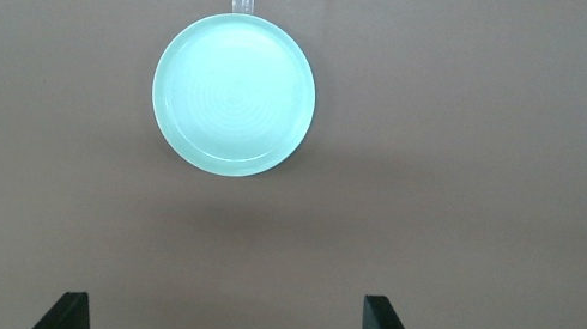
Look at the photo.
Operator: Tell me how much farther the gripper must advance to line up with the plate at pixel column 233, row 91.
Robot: Roughly 38.3 centimetres.
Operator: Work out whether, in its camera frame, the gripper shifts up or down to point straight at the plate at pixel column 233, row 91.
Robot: Camera frame says up.
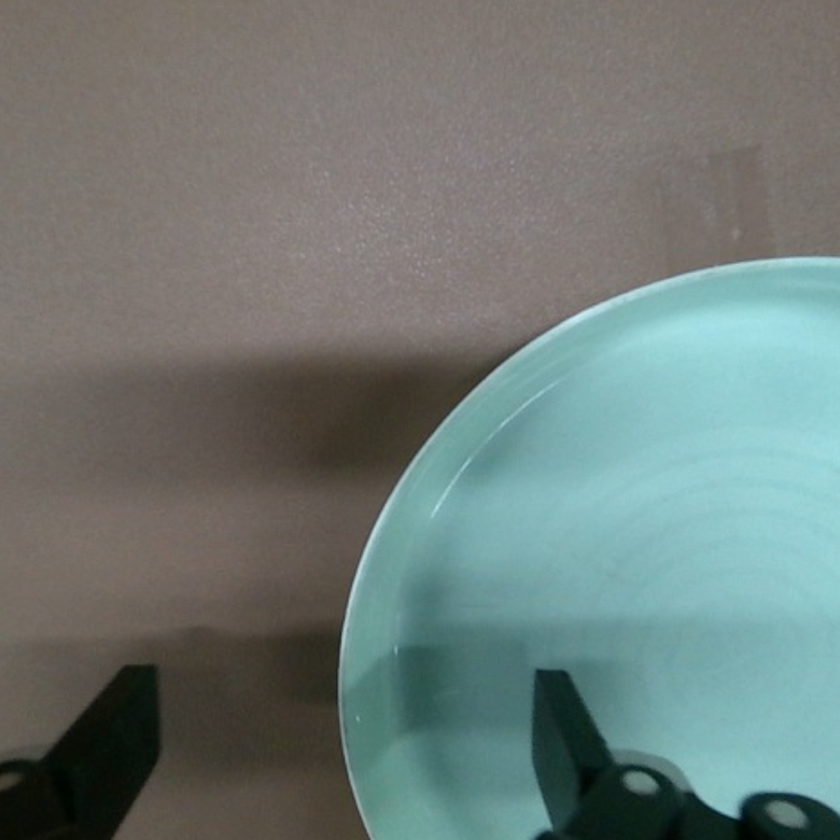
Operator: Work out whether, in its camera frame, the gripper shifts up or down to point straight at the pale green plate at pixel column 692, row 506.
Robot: Camera frame says up.
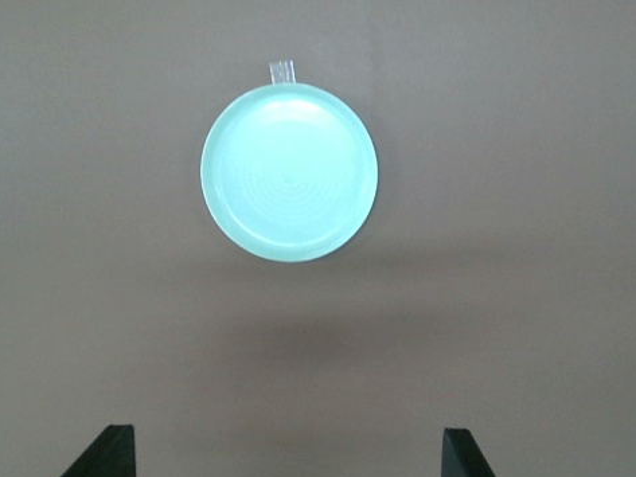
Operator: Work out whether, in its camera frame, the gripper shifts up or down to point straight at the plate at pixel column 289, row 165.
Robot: Camera frame says up.
